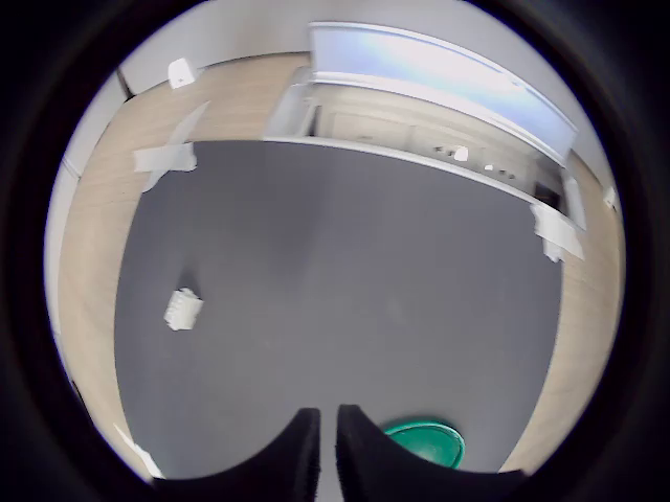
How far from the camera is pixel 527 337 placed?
163mm

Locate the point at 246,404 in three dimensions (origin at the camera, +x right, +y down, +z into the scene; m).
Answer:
(-0.060, 0.096, 0.163)

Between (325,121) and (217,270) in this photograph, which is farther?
(325,121)

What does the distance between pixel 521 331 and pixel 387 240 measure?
12.4 cm

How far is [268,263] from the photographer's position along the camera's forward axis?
0.184 m

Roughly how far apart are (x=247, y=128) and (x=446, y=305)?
203 mm

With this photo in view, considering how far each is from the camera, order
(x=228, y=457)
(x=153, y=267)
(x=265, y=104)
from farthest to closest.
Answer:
(x=265, y=104), (x=153, y=267), (x=228, y=457)

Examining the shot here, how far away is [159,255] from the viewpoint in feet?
0.621

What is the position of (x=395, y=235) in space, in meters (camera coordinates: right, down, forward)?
(0.036, -0.015, 0.185)

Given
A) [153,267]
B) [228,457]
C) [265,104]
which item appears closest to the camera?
[228,457]

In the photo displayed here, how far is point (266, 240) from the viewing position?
188 mm

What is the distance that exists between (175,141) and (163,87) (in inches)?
7.15

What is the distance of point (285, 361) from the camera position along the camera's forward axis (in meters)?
0.169

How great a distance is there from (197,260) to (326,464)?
171mm

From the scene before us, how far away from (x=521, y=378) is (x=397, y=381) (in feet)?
0.348

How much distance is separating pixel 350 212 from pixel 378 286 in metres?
0.050

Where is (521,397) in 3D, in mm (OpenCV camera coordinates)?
(146, 110, 151)

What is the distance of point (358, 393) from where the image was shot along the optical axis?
163 mm

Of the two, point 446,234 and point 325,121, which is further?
point 325,121

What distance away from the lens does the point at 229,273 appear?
184 mm

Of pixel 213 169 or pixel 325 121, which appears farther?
pixel 325 121

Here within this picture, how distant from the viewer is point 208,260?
186 mm

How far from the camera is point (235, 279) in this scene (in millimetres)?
182
